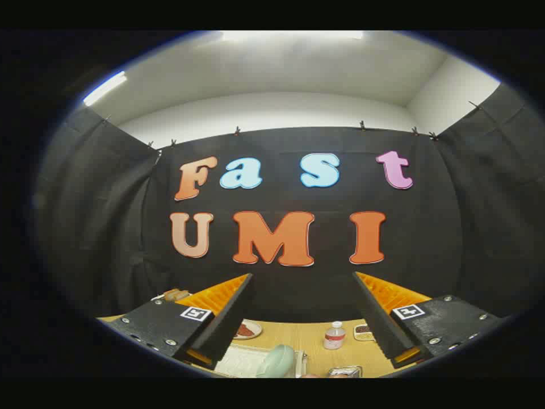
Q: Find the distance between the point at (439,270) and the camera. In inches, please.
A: Around 21.5 inches
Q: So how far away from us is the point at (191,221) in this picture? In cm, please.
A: Around 88.8 centimeters
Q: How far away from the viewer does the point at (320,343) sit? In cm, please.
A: Around 49.1 centimeters
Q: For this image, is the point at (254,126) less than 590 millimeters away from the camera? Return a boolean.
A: False
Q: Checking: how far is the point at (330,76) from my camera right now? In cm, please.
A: Around 126.4 centimeters
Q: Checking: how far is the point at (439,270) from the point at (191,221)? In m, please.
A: Around 1.244 meters
